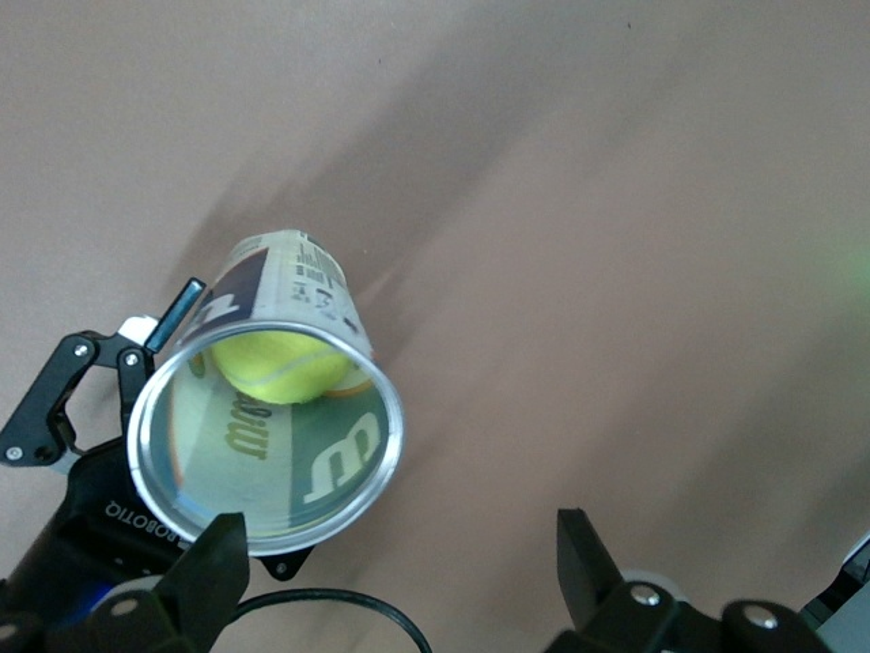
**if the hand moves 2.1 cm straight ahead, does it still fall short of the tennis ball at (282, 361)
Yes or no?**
yes

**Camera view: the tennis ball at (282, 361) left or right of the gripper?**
left

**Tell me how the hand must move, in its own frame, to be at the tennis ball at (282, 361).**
5.0 cm to the left, 4.2 cm up and 4.9 cm forward

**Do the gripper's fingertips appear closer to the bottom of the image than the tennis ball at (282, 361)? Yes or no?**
yes

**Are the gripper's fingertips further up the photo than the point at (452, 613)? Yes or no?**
yes

